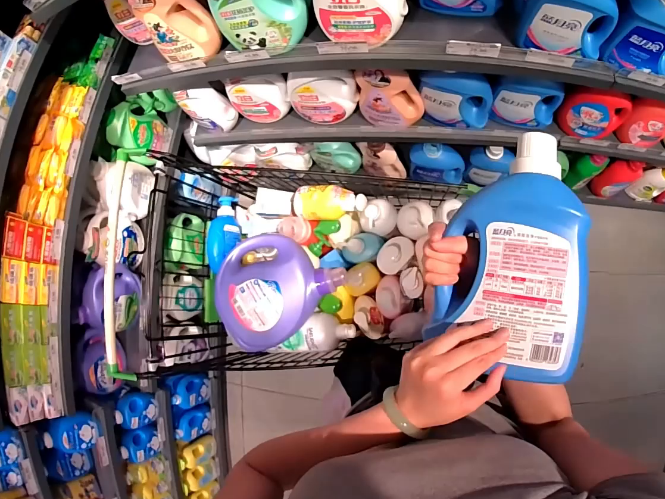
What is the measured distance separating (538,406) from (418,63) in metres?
0.704

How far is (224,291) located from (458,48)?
0.712m

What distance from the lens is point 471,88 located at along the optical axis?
79.8 cm

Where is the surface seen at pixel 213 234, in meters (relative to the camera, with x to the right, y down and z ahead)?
(-0.306, -0.035, 0.899)

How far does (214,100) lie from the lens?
987 millimetres

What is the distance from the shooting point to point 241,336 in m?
0.807

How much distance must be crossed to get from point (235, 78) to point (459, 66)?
59.9cm

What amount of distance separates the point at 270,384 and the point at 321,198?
1.119m

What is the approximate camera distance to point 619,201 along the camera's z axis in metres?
1.253

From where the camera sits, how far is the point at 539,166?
1.115 feet

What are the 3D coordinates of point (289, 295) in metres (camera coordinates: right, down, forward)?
(-0.094, 0.100, 0.792)

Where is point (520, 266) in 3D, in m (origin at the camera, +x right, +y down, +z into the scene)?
(0.186, 0.018, 0.329)

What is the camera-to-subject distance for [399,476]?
0.258 m

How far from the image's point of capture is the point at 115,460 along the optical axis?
893 mm

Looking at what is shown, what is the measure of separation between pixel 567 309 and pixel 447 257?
0.148 meters

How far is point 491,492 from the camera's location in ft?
0.702

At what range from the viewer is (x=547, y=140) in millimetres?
342

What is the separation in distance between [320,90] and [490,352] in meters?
0.850
